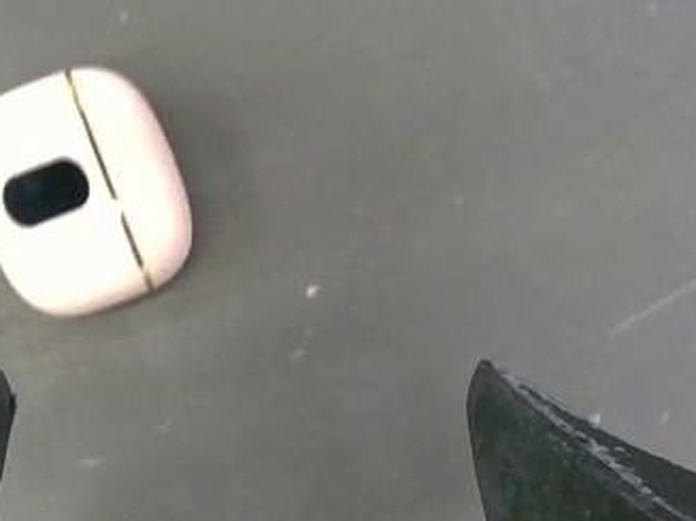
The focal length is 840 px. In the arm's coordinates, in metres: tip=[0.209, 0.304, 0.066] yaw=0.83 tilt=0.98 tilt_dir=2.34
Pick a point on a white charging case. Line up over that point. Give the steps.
White charging case: pixel (77, 188)
Where the gripper would land: (221, 384)
Error right in the image ~ -0.033 m
Error up in the image ~ 0.042 m
Image right, in the arm's axes = (cos(yaw), sin(yaw)) = (cos(0.83), sin(0.83)) = (0.675, 0.738)
Image up, in the arm's axes = (-sin(yaw), cos(yaw)) = (-0.738, 0.675)
Move = error right * image right + error up * image up = -0.033 * (0.675, 0.738) + 0.042 * (-0.738, 0.675) = (-0.053, 0.004) m
Goal = tip + move = (0.209, 0.304) + (-0.053, 0.004) = (0.156, 0.308) m
Distance to move = sqrt((-0.053)**2 + 0.004**2) = 0.053 m
Lined up before the move (within 0.02 m)? 0.053 >= 0.02, so no
